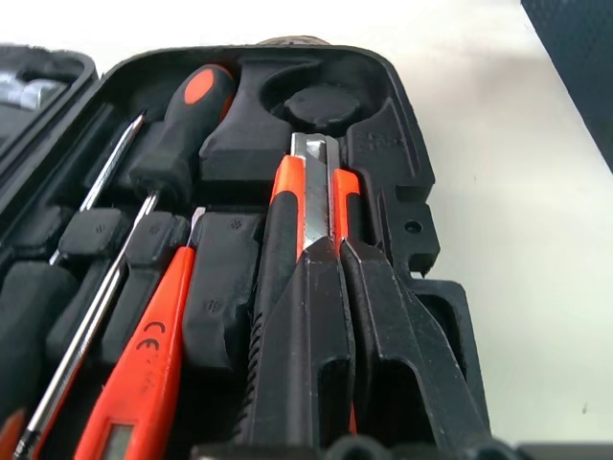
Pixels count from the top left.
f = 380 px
Input: please estimate depth for the utility knife at (x=312, y=182)
Output: About 125 mm from the camera.
Input: I need to know which is nearer the camera, the spot at pixel (x=384, y=280) or the black-and-orange screwdriver at (x=186, y=106).
Output: Going with the spot at pixel (x=384, y=280).
Input: 210 mm — is the spot at pixel (x=601, y=422) closer than that to the camera? Reply YES or NO.
Output: YES.
Input: camera to the spot at pixel (x=151, y=282) distance pls
Output: Somewhere near 108 mm.
